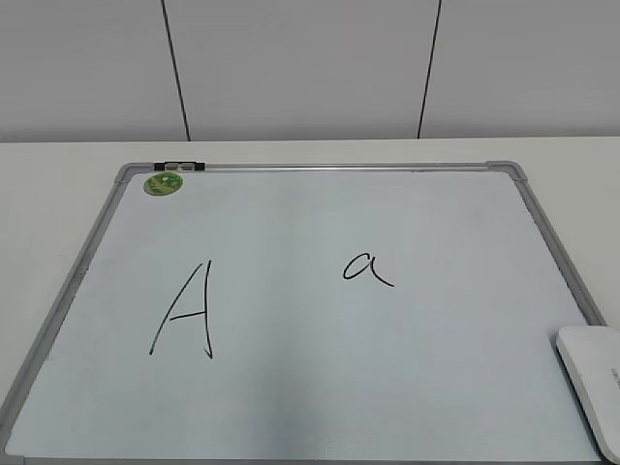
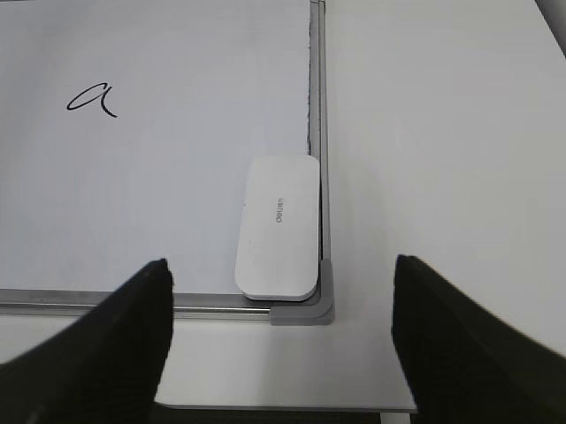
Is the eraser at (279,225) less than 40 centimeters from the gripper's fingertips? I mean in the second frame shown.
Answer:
Yes
